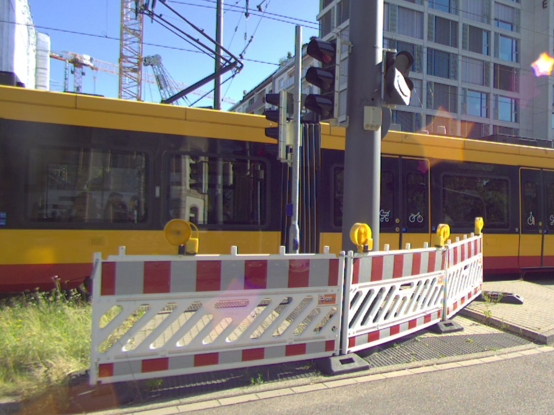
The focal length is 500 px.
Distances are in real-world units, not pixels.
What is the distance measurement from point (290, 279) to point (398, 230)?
6.18 m

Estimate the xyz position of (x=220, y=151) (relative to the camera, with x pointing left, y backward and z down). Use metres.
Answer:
(0.98, -9.27, -0.96)

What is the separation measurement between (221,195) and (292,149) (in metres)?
1.68

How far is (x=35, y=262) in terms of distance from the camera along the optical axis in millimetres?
8345

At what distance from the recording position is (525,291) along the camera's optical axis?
26.6 ft

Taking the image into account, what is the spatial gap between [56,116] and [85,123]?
0.40 meters

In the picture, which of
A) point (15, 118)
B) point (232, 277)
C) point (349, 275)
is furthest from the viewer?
point (15, 118)

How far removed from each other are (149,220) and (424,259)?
486cm

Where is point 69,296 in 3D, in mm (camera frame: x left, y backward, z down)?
(3179, -8444, 1340)

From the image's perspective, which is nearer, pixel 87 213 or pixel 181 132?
pixel 87 213

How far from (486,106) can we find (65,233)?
47460 mm

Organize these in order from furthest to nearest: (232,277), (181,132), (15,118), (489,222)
(489,222)
(181,132)
(15,118)
(232,277)

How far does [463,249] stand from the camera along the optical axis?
716 cm

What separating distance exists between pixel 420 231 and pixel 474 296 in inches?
116

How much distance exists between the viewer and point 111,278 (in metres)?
4.10

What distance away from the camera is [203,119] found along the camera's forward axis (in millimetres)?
9183

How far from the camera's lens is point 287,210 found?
8.24 m

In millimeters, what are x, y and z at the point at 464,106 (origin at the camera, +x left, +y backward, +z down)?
(-18374, -46843, -9594)

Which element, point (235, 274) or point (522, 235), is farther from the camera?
point (522, 235)

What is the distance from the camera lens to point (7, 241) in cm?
827

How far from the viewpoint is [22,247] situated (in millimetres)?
8332

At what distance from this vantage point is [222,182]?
929 centimetres
